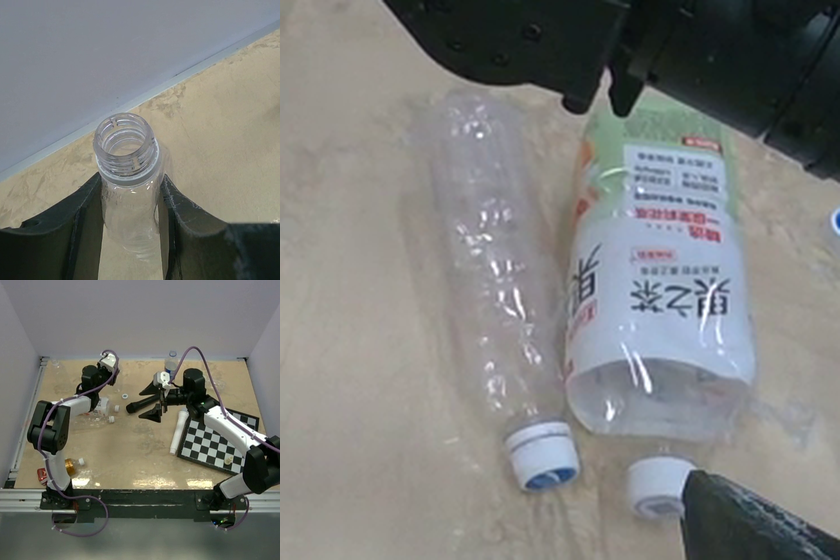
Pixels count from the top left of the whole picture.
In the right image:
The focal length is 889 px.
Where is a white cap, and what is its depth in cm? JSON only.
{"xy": [659, 489], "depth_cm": 37.6}
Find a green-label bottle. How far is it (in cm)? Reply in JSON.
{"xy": [659, 286], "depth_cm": 40.4}
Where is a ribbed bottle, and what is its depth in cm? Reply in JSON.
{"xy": [483, 264], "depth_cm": 44.1}
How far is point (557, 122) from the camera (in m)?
0.567
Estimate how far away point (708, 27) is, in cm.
24.9
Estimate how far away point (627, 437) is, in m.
0.448
